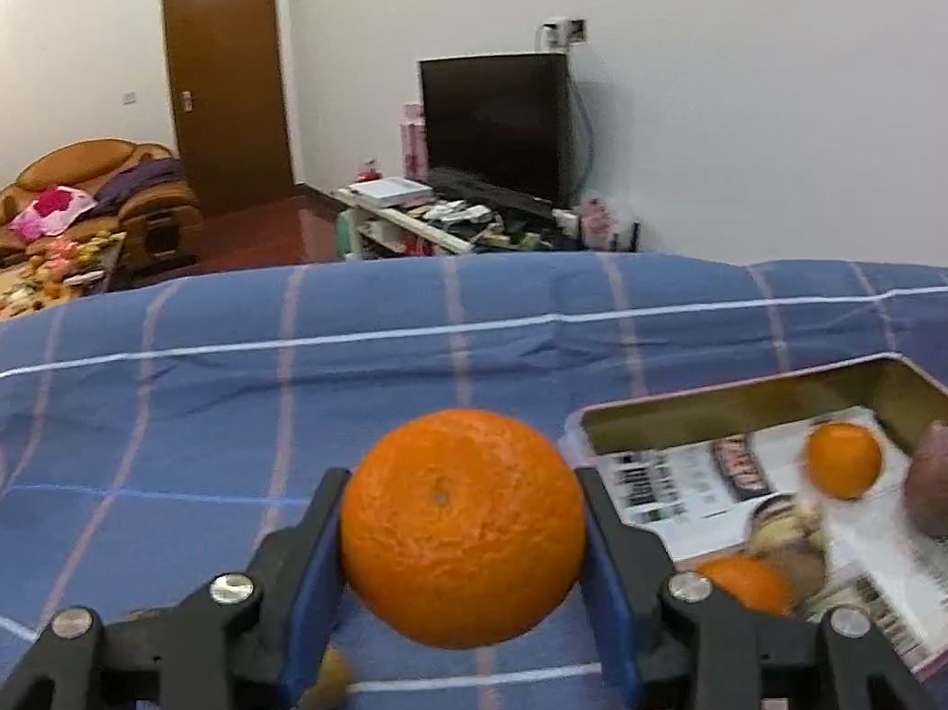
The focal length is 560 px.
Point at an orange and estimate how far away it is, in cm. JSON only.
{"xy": [464, 509], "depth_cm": 8.9}
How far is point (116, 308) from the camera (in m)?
0.306
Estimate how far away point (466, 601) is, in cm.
8.4
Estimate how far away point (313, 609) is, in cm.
7.9
